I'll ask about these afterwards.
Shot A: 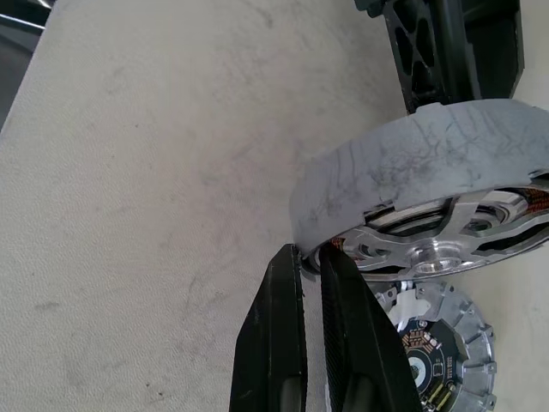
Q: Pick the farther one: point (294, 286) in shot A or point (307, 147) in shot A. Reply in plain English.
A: Of point (294, 286) in shot A and point (307, 147) in shot A, the more remote from the camera is point (307, 147) in shot A.
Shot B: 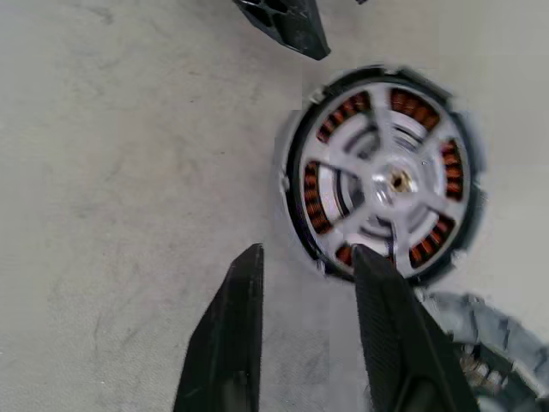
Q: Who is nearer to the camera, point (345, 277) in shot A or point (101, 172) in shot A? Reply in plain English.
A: Checking point (345, 277) in shot A against point (101, 172) in shot A, the one with less depth is point (345, 277) in shot A.
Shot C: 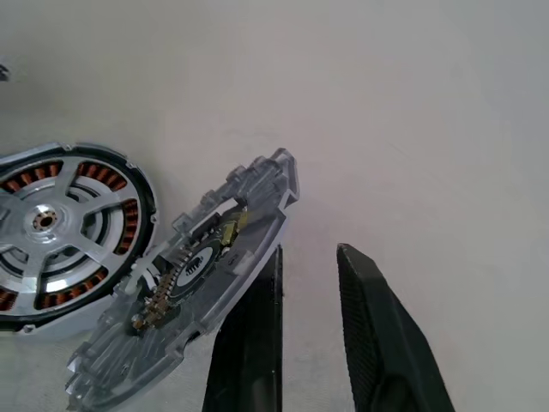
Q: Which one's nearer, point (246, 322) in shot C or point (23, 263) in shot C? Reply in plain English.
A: Checking point (246, 322) in shot C against point (23, 263) in shot C, the one with less depth is point (246, 322) in shot C.
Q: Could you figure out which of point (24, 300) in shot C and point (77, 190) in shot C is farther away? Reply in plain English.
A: Of the pair point (24, 300) in shot C and point (77, 190) in shot C, the one farther out is point (77, 190) in shot C.
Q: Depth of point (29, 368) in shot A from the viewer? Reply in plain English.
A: The z-distance from the camera to point (29, 368) in shot A is 13 cm.
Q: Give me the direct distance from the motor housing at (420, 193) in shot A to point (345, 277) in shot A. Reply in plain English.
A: Going straight from the motor housing at (420, 193) in shot A to point (345, 277) in shot A covers 3 cm.
